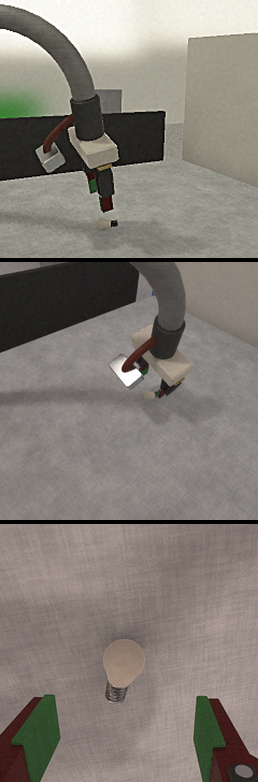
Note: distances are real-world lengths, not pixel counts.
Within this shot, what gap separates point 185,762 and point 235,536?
0.655 feet

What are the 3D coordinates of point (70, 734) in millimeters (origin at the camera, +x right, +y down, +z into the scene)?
(-45, 62, 213)

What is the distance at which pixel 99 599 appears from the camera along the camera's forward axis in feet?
0.513

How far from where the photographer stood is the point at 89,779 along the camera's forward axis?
0.249 metres

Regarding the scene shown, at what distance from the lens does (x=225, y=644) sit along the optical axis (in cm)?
18.5

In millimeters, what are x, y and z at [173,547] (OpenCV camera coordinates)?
(24, -56, 145)

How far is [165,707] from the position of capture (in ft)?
0.693

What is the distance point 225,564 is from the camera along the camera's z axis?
15.4cm

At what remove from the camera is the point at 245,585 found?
0.535ft

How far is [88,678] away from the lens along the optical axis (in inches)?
7.33

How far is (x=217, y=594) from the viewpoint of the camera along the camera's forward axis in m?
0.164

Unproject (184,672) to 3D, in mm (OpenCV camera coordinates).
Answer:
(40, 14, 194)

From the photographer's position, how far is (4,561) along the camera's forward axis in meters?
0.140
